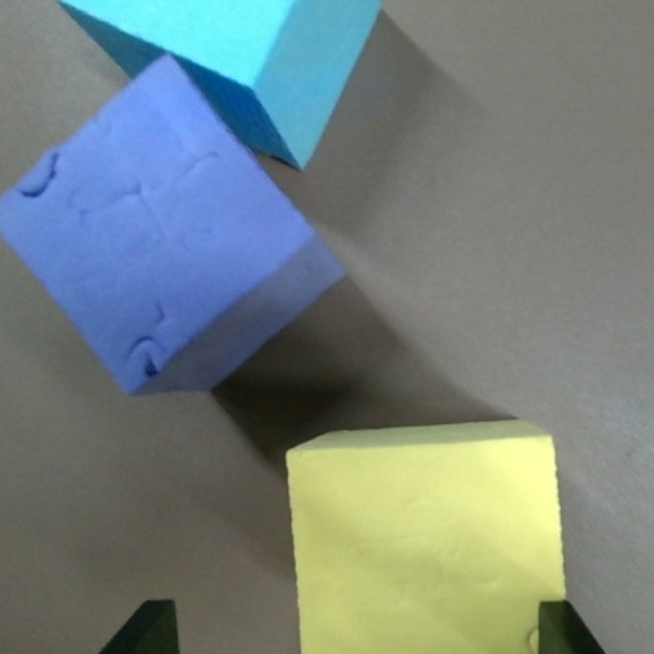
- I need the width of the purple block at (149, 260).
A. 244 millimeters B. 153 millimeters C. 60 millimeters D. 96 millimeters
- C
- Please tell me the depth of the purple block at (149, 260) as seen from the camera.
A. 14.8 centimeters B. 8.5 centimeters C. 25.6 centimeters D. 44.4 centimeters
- A
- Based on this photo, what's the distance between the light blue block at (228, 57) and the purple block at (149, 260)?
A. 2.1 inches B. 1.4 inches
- A
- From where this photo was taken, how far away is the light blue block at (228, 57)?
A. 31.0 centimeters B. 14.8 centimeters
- B
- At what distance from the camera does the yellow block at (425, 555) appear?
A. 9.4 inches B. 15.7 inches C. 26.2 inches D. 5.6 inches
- D
